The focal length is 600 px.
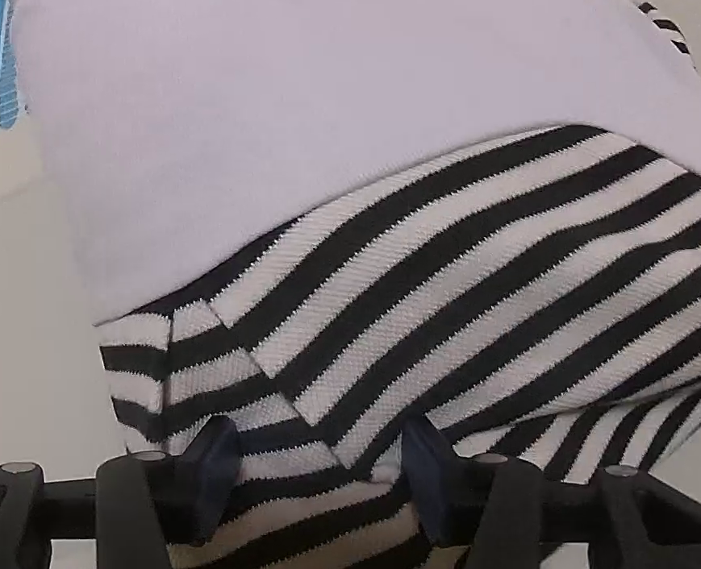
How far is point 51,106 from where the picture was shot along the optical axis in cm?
16.1

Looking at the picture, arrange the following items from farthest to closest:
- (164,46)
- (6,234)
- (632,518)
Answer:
(6,234) > (164,46) > (632,518)

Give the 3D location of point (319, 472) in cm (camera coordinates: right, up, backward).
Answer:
(-0.7, -4.5, -13.8)

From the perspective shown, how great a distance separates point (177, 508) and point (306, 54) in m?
0.124

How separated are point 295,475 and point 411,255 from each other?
0.059 m

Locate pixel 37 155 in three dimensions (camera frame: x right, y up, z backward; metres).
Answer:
(-0.134, 0.056, -0.228)

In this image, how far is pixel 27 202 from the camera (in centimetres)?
21.8

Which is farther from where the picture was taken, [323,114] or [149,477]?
[323,114]

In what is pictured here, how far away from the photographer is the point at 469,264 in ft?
0.461

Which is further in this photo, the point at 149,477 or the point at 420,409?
the point at 420,409

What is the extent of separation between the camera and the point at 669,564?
0.063 metres

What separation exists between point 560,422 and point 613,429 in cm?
2.0

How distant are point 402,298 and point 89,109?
0.344 feet

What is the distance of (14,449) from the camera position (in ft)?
0.595

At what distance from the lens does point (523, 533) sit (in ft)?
0.251

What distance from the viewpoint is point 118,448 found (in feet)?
0.610

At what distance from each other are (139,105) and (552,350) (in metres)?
0.128

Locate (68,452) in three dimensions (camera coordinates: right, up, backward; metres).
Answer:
(-0.096, -0.058, -0.183)

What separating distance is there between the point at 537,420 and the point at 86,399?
14.6 centimetres

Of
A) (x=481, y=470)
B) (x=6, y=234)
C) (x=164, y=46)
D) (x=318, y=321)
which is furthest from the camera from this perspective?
(x=6, y=234)

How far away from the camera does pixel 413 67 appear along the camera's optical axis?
163 millimetres

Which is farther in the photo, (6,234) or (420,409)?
(6,234)

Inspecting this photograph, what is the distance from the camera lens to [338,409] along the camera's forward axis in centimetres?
13.8
